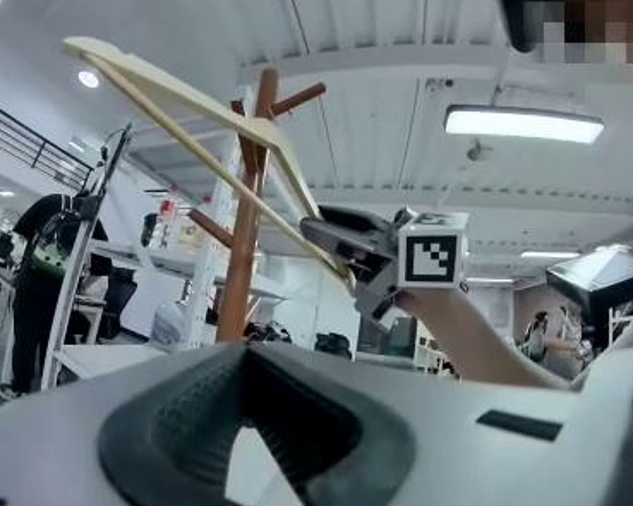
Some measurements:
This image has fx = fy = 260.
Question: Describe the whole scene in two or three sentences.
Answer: A gripper with a black-and-white marker cube on it holds a pale clothes hanger beside a brown wooden stand with pegs. Behind it is a large bright indoor space with white metal shelving, ceiling lights and a few people in the background. A grey and black part of the camera's own device fills the bottom of the view.

Question: the depth at the spot at pixel (395,299)?
Answer: 34.2 cm

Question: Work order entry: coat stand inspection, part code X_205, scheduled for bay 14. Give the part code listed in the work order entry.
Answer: The part code listed is X_205.

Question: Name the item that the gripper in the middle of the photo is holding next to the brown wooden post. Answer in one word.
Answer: Hanger

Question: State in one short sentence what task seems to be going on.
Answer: Someone seems to be using a hand-held gripper to hang a clothes hanger on a wooden coat stand or take it off.

Question: Quick check: how far is the spot at pixel (354,259) from the rack located at (244,249)?
Answer: 13.6 cm

Question: Estimate depth: the rack located at (244,249).
Answer: 30.2 cm

Question: what depth is the spot at pixel (96,349) at
Answer: 78.7 cm

